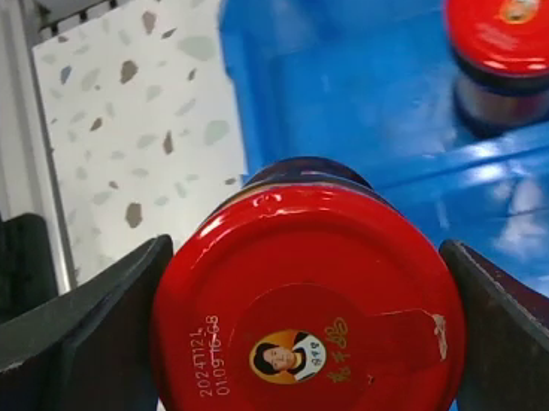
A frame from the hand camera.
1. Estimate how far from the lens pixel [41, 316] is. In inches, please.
It's about 3.9 inches away.
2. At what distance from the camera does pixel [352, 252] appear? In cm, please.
Roughly 11.1 centimeters from the viewpoint.
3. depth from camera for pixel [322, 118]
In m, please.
It's about 0.409 meters away.
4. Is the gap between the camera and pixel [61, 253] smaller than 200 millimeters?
No
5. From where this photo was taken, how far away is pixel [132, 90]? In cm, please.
Somewhere near 46.5 centimeters.
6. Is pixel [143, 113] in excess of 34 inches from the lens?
No
